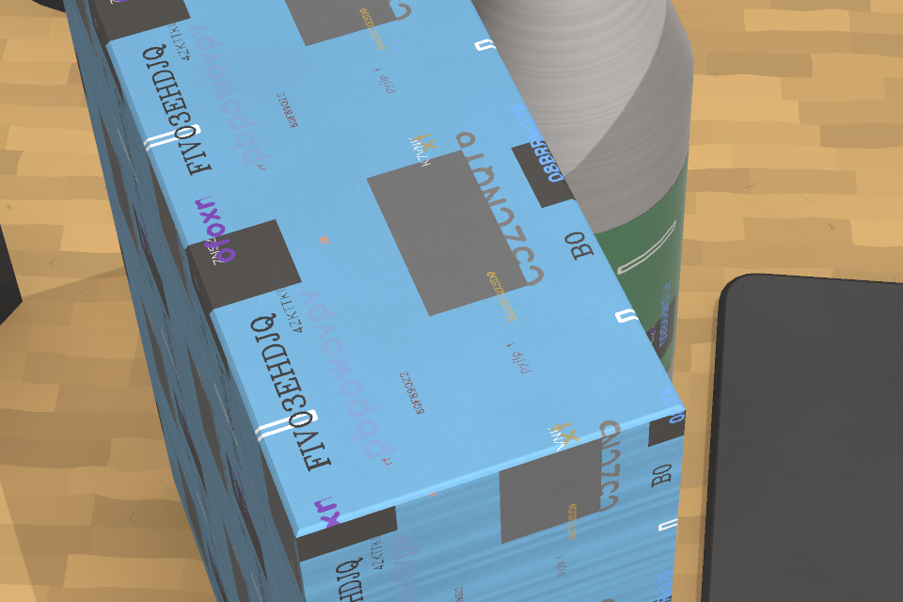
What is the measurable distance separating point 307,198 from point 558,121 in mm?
113

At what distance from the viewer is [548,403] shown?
0.36 m

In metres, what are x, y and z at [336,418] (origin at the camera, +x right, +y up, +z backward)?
(-0.017, -0.018, -0.361)

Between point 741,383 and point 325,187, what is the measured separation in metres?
0.25

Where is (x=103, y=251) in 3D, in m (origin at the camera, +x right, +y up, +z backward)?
(-0.097, 0.014, -0.663)

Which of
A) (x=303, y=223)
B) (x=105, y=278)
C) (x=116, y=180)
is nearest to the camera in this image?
(x=303, y=223)

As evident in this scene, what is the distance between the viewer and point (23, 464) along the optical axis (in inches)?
24.45

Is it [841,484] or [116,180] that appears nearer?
[116,180]

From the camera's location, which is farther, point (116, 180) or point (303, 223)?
point (116, 180)

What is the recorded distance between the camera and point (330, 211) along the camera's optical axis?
385 mm

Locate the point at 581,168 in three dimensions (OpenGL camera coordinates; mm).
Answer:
(27, 27, -495)

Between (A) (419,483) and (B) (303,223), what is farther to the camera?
(B) (303,223)

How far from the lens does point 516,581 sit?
382mm

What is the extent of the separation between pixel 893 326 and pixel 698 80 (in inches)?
4.21

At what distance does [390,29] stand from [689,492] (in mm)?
232

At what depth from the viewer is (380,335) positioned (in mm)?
370

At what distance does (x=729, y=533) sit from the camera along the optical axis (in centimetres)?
59.1

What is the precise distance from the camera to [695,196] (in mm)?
668

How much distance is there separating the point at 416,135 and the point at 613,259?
0.447 feet

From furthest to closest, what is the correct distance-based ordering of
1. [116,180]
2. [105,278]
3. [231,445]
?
[105,278], [116,180], [231,445]

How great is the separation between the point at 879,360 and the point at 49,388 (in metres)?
0.22

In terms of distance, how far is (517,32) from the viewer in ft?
1.57

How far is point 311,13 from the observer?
412 millimetres
